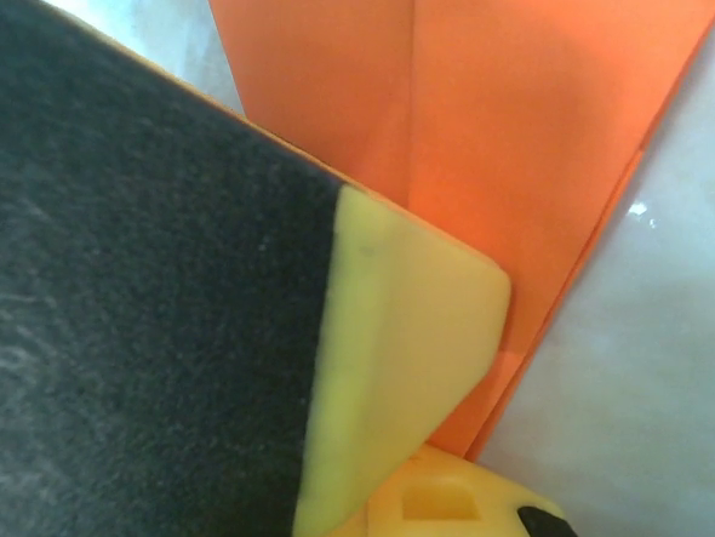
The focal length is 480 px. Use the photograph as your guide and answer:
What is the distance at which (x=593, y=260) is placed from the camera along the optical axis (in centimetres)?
6.8

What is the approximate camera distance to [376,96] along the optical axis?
8.9 cm

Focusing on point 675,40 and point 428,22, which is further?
point 428,22

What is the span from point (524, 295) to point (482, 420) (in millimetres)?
23

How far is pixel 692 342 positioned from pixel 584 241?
1.9 cm

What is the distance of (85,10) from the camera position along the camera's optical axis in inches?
5.98

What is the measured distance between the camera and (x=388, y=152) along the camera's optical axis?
0.292ft

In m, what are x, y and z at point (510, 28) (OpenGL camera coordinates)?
(0.024, 0.037, -0.072)

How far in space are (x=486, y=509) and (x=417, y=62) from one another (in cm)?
7.2

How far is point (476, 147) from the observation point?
0.256 ft

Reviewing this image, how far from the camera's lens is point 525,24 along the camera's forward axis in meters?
0.071

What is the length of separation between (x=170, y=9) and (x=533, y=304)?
118mm

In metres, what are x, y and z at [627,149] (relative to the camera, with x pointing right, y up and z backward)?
(0.037, 0.016, -0.064)

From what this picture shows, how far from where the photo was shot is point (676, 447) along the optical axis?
0.208 feet

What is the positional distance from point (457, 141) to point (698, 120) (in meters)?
0.034

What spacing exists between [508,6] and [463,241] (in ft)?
0.121

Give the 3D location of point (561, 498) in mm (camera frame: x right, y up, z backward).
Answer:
(32, -36, -73)

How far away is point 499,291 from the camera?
0.242ft

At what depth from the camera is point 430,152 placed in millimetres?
83
